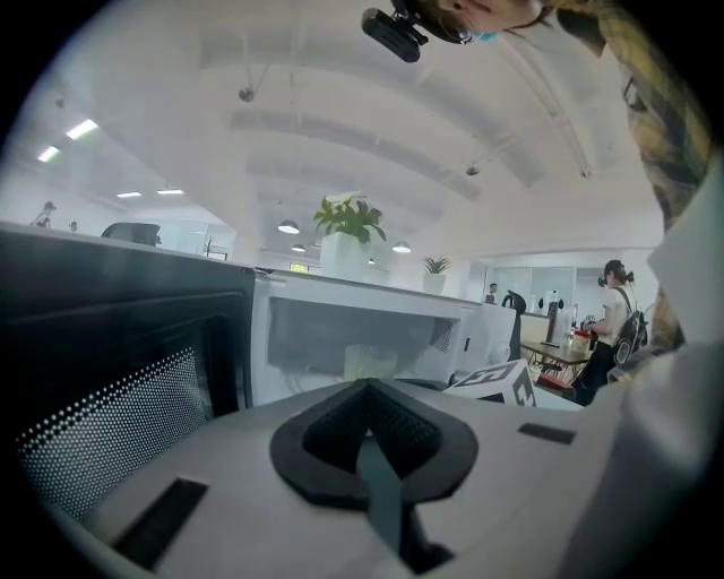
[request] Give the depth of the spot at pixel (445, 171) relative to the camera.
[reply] Approximately 289 centimetres
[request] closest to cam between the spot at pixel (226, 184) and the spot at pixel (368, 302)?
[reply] The spot at pixel (368, 302)
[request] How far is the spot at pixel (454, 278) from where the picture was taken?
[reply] Approximately 436 centimetres
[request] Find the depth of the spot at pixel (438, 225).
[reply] Approximately 471 centimetres
